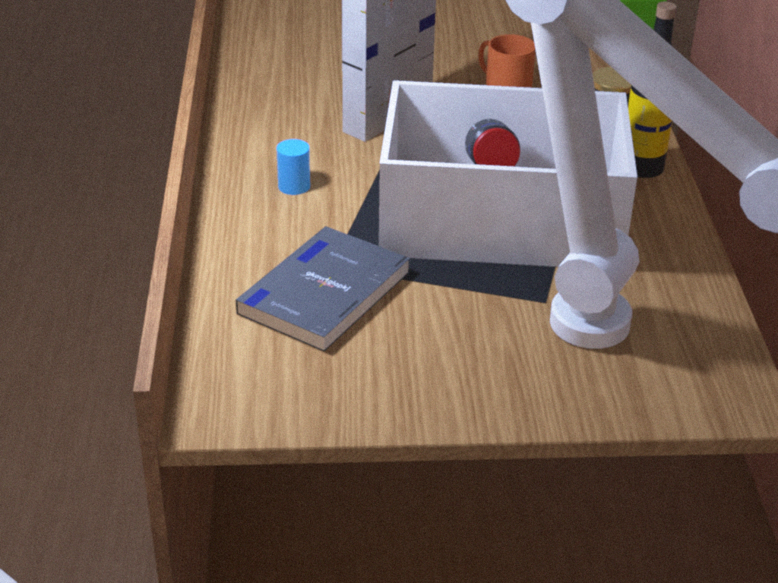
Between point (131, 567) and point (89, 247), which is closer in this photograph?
point (131, 567)

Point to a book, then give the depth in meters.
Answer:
(323,288), 1.952 meters

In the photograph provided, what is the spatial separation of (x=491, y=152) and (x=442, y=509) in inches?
29.88

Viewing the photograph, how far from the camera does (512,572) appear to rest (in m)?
2.372

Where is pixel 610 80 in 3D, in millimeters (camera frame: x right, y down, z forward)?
(393, -375, 2340)

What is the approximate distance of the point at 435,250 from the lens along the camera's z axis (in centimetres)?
205.0

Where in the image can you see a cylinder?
[293, 166]

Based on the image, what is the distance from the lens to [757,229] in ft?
8.287

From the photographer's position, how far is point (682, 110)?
64.42 inches

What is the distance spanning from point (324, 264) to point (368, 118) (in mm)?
423

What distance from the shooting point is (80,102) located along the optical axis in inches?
146.62

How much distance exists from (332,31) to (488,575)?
1.130 metres

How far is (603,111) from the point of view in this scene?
216.4cm

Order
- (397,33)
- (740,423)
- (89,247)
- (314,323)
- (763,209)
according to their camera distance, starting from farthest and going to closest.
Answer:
(89,247) → (397,33) → (314,323) → (740,423) → (763,209)

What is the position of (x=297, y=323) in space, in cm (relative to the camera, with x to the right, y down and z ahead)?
(-13.1, 4.5, 188.5)

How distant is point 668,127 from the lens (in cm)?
221.8

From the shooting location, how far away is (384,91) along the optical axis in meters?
2.330

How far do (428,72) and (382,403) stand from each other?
835mm

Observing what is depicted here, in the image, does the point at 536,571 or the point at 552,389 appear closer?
the point at 552,389
